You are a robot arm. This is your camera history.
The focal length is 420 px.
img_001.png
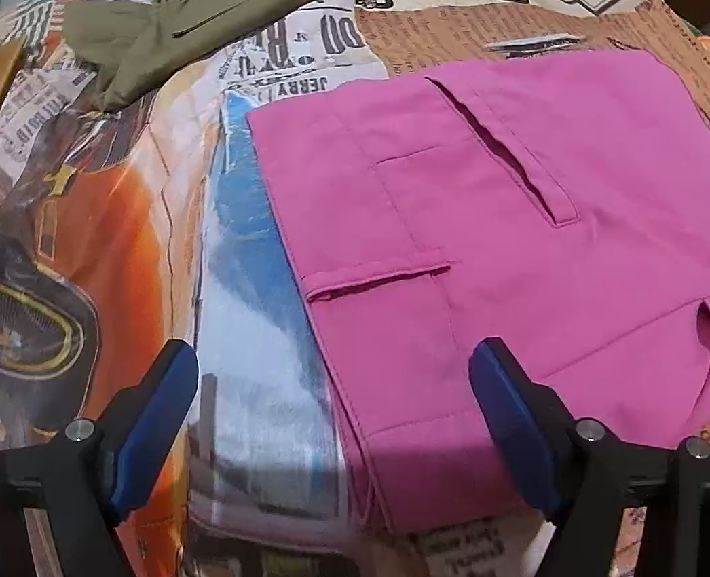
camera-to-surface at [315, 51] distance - 27.5 cm
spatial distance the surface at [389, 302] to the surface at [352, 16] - 28.2 cm
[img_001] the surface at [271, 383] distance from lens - 13.4 cm
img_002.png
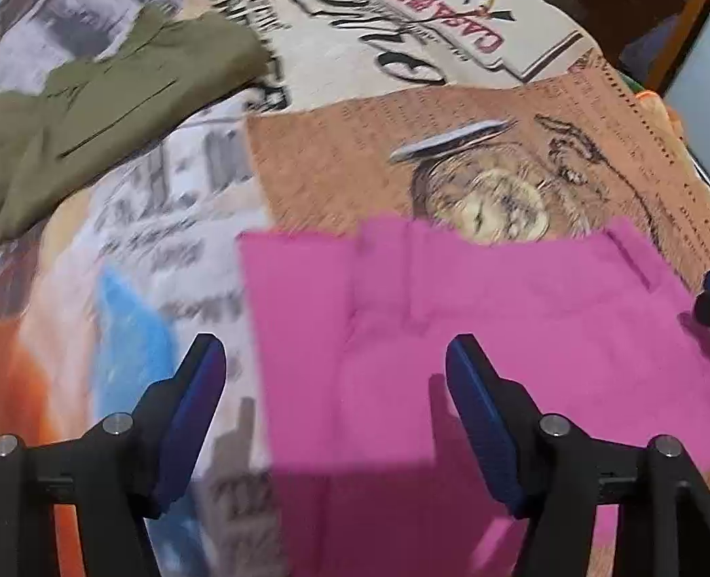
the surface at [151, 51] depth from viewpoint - 30.8 cm
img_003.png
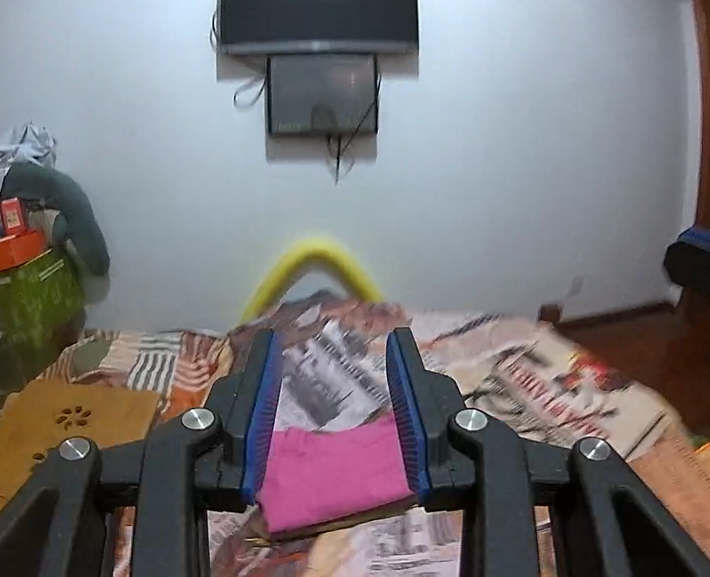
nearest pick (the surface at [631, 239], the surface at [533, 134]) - the surface at [533, 134]
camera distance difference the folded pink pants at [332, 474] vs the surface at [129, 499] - 43.4 cm
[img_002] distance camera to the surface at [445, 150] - 30.1 cm
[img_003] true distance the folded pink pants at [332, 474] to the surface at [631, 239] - 208.2 cm
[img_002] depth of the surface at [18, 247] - 25.6 cm
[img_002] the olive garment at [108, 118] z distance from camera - 26.7 cm
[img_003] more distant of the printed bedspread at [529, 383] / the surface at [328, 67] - the surface at [328, 67]
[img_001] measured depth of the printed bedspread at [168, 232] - 19.9 cm
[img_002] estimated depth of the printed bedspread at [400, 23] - 36.9 cm
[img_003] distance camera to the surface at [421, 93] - 144.8 cm
